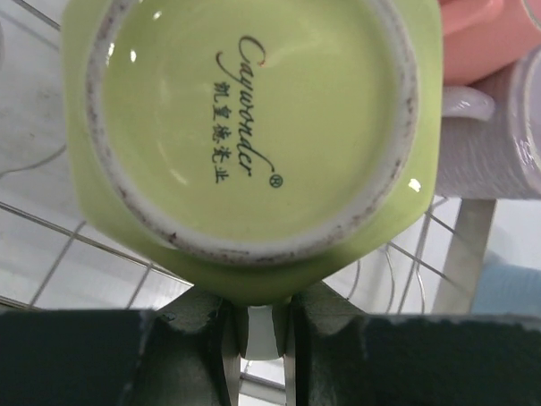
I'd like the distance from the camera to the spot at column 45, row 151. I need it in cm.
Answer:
18.9 centimetres
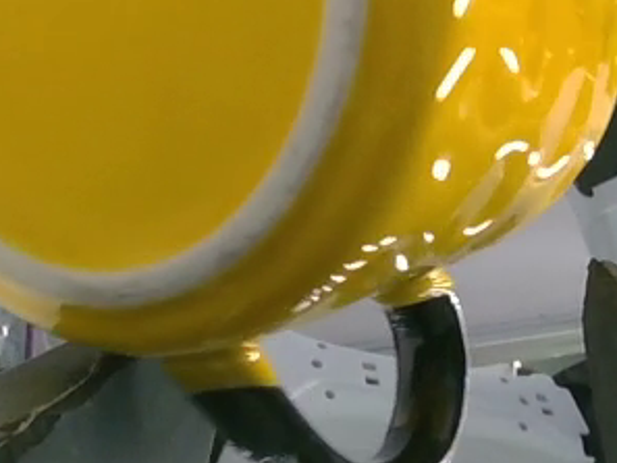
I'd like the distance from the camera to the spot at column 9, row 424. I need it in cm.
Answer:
7.9 centimetres
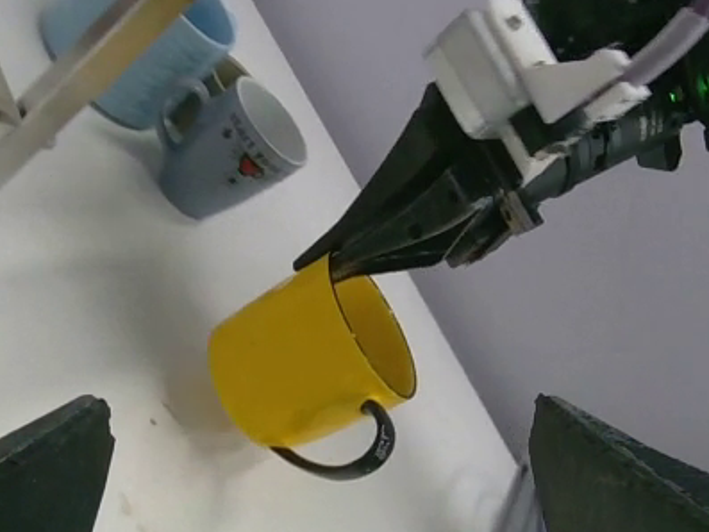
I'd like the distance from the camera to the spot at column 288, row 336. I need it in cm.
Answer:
34.9 centimetres
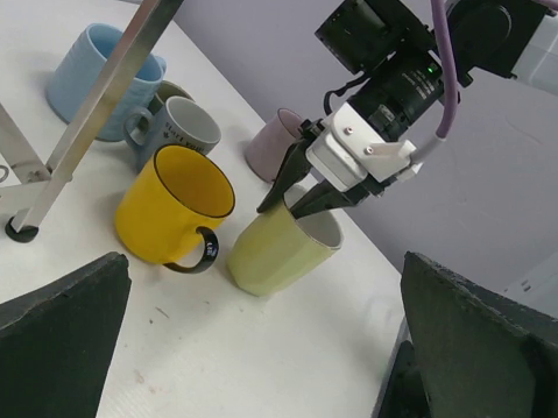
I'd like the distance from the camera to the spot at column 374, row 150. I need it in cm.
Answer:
33.5 centimetres
